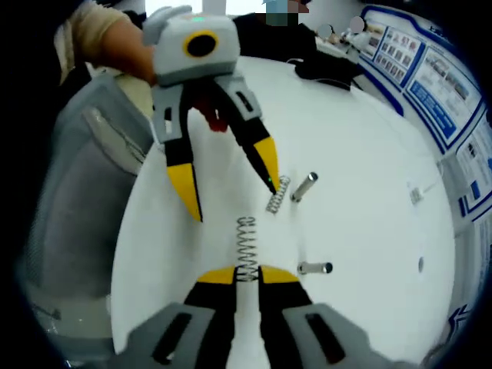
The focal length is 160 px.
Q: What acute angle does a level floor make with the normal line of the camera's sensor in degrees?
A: 62
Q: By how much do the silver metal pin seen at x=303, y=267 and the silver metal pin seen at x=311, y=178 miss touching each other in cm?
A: 8.1
